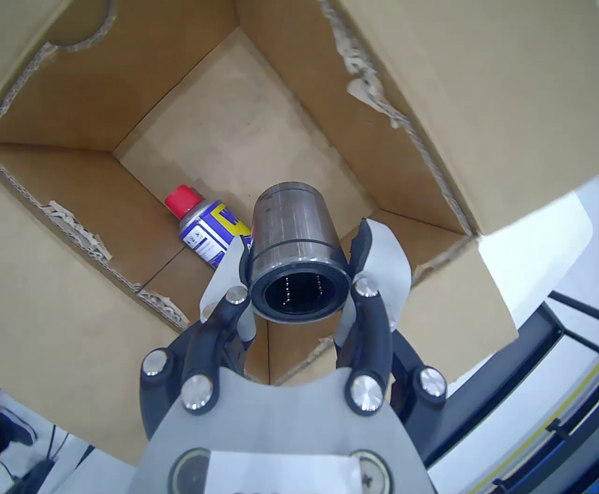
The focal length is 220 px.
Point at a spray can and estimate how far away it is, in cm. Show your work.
Pixel: (206, 225)
Edge pixels: (183, 242), (221, 202)
Size in the image = sqrt((221 - 183)^2 + (242 - 202)^2) = 55 px
True size: about 6.2 cm
Depth = focal length * true size / size in the image = 220 * 6.2 / 55 = 24.8 cm
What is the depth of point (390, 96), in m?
0.142
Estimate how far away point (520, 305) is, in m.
0.406
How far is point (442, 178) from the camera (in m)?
0.160
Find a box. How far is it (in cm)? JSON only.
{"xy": [398, 70], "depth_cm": 12.8}
